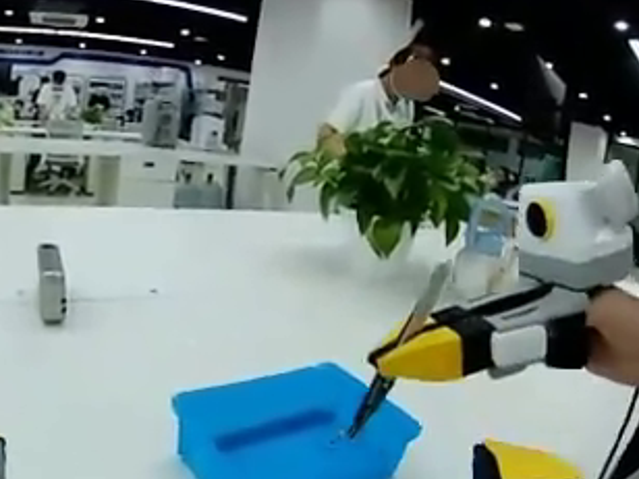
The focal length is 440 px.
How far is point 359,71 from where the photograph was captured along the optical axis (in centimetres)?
305.1

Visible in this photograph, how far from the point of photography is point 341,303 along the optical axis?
2.290 feet

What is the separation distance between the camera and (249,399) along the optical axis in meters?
0.343

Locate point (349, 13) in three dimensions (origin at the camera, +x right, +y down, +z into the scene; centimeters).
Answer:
(27.4, -164.4, 290.5)

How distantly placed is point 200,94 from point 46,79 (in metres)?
1.962

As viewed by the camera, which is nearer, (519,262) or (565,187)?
(565,187)

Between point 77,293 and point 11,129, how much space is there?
476.4cm

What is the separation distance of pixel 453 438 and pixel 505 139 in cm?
538.4

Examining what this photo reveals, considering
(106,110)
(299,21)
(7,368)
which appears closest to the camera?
(7,368)

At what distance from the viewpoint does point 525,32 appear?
11.652ft

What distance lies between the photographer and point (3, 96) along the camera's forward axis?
3.903m

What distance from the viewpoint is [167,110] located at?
10.099 ft

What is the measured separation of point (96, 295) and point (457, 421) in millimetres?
484

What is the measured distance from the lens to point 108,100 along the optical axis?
184.98 inches

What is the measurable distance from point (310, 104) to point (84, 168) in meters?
2.833

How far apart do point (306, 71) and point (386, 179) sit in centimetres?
248.9

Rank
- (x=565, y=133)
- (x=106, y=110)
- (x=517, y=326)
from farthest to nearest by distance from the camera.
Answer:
1. (x=106, y=110)
2. (x=565, y=133)
3. (x=517, y=326)

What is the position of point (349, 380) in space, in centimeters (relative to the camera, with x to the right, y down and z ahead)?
(3.0, 12.7, 38.3)

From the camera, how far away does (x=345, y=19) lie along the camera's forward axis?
9.520ft

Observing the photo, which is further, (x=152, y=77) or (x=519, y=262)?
(x=152, y=77)

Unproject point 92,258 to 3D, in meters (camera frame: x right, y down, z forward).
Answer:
(-0.382, 0.033, 0.669)

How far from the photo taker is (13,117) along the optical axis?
4.121m

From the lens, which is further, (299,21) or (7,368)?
(299,21)
